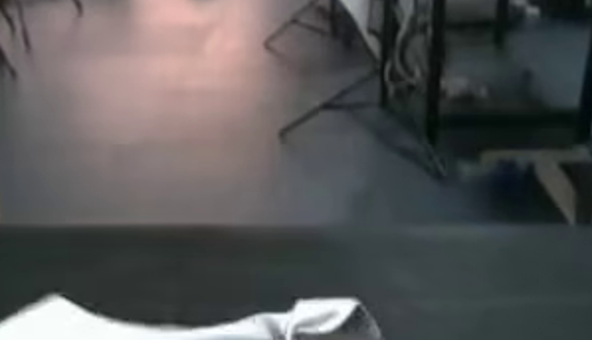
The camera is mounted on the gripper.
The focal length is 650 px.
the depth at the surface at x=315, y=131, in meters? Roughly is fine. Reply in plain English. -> The surface at x=315, y=131 is at a depth of 2.39m.
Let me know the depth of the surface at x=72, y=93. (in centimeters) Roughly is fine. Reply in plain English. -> The camera sees the surface at x=72, y=93 at a depth of 287cm.
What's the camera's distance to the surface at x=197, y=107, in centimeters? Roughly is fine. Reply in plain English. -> The surface at x=197, y=107 sits 267cm from the camera.
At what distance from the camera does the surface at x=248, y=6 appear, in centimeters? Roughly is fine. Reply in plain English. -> The range from the camera to the surface at x=248, y=6 is 395cm.
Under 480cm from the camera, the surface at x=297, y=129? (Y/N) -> Y
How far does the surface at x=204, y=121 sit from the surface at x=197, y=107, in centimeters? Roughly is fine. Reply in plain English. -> A string stretched from the surface at x=197, y=107 to the surface at x=204, y=121 would measure 15cm.
